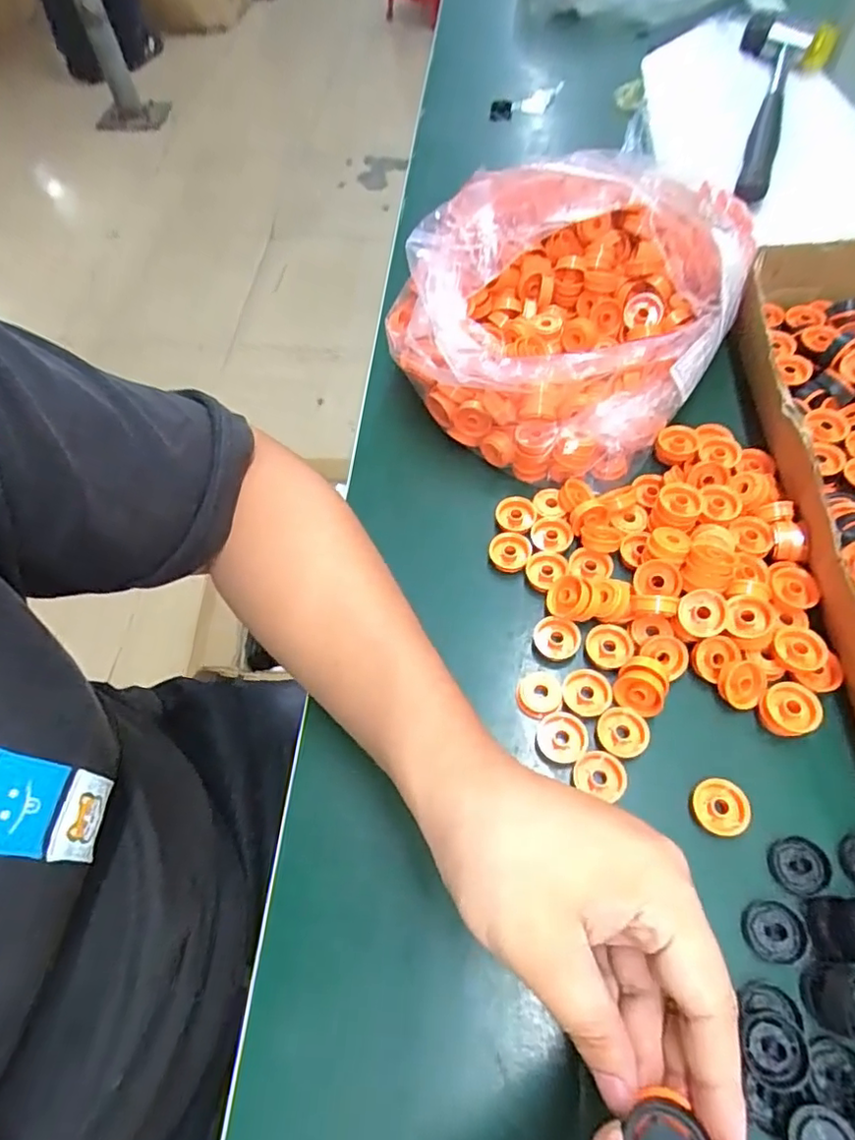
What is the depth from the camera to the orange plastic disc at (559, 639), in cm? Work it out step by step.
Edges: (532, 639), (581, 639)
True size parallel to the image plane ≈ 2.8 cm
Apparent size = 581 − 532 = 49 px
Focal length ≈ 590 px
Distance = focal length × true size / apparent size = 590 × 2.8 / 49 = 33.7 cm
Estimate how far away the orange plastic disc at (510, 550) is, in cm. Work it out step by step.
Edges: (488, 553), (531, 553)
True size parallel to the image plane ≈ 2.7 cm
Apparent size = 531 − 488 = 43 px
Distance = focal length × true size / apparent size = 590 × 2.7 / 43 = 37.0 cm
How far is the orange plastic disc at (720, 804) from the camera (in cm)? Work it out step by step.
Edges: (689, 808), (751, 808)
True size parallel to the image plane ≈ 3.0 cm
Apparent size = 751 − 689 = 62 px
Distance = focal length × true size / apparent size = 590 × 3.0 / 62 = 28.5 cm
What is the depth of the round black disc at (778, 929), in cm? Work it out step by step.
Edges: (742, 932), (806, 932)
True size parallel to the image plane ≈ 2.9 cm
Apparent size = 806 − 742 = 64 px
Distance = focal length × true size / apparent size = 590 × 2.9 / 64 = 26.7 cm
